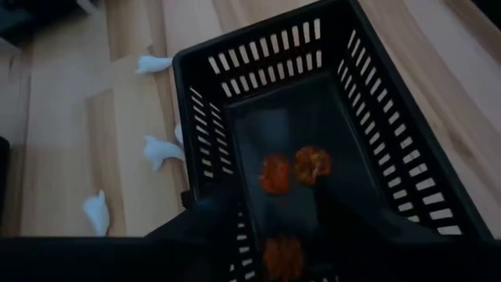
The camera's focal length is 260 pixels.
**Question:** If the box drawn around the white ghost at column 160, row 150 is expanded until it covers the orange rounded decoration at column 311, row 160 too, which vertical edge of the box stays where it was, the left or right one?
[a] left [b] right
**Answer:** a

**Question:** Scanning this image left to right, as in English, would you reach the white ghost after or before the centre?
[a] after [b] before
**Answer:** b

